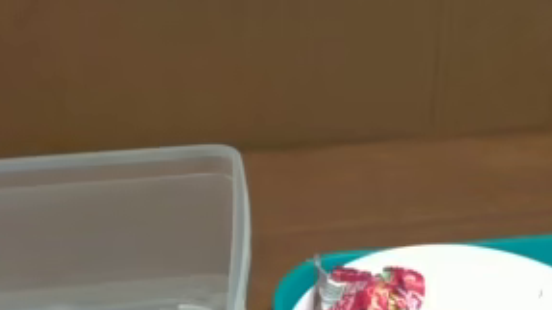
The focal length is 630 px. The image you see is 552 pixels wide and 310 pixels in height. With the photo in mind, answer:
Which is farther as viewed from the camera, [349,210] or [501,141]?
[501,141]

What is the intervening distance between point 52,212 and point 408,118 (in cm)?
36.0

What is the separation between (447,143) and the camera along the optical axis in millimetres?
605

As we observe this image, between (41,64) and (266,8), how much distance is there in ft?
0.682

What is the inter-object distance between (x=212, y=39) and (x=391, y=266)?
0.984ft

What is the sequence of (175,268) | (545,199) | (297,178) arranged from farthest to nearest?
1. (297,178)
2. (545,199)
3. (175,268)

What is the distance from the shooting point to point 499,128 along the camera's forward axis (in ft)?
2.035

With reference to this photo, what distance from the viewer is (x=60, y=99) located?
60.9 centimetres

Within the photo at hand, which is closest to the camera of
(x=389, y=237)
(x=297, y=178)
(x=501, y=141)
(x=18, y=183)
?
(x=18, y=183)

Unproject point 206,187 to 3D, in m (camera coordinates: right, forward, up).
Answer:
(-0.038, 0.362, -0.019)

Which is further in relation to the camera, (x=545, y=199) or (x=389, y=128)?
(x=389, y=128)

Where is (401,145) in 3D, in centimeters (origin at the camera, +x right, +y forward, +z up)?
(12.3, 60.8, 0.9)

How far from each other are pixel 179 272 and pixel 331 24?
28.9cm

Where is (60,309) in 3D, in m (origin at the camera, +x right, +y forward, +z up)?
(-0.133, 0.397, -0.096)

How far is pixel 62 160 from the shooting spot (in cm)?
36.6

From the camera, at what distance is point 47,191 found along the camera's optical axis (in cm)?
36.8

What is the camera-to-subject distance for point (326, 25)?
579 millimetres

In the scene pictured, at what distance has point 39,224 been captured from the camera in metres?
0.376

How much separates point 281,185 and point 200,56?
0.143 metres

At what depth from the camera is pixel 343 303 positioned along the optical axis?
339 mm

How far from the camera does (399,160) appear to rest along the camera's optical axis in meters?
0.580

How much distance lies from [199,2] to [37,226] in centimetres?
27.1

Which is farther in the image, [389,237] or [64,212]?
[389,237]
